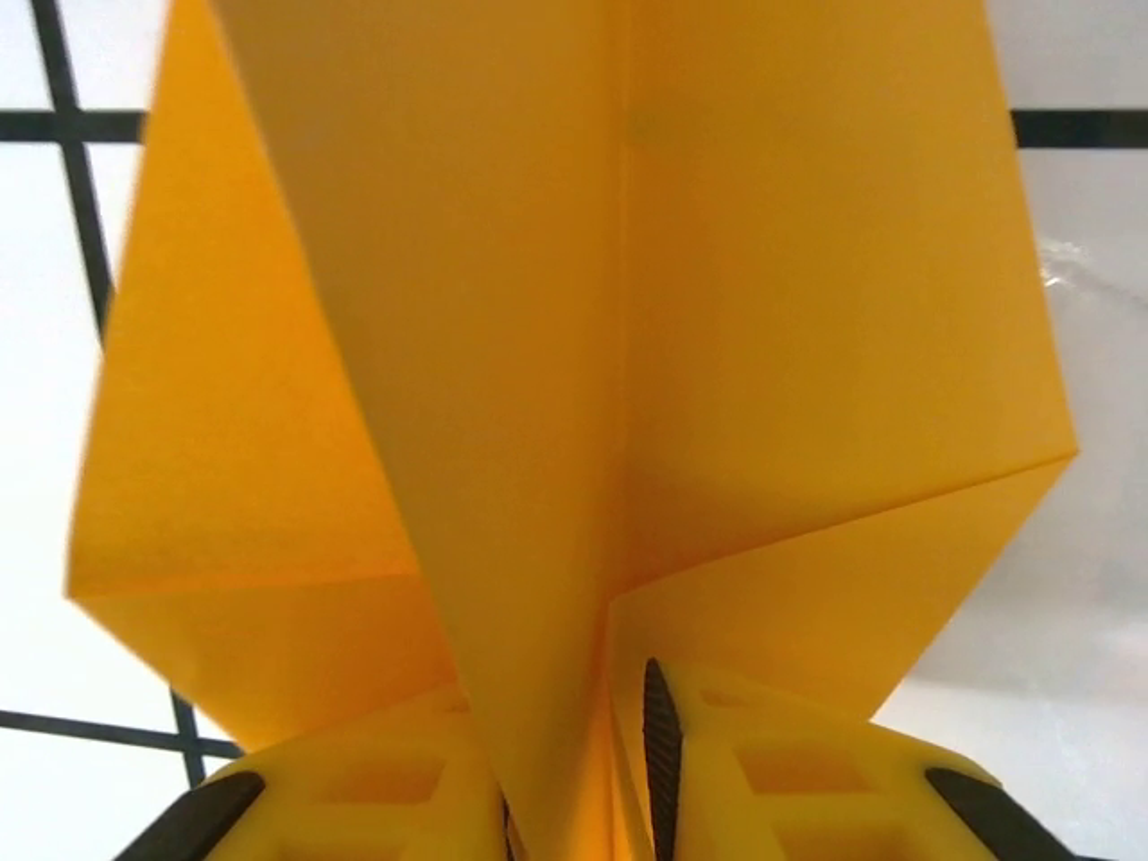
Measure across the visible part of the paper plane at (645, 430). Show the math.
Physical size ≈ 11.5 cm
Opposite edges: (92, 430), (1071, 430)
Apparent size = 1071 − 92 = 979 px
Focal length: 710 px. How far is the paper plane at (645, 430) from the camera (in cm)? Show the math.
Depth = focal length × physical size / apparent size = 710 × 11.5 / 979 = 8.3 cm
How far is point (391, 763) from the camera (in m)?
0.069
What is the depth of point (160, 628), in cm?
8.4
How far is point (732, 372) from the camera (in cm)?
8.6
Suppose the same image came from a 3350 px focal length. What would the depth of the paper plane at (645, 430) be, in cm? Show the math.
Depth = focal length × physical size / apparent size = 3350 × 11.5 / 979 = 39.4 cm
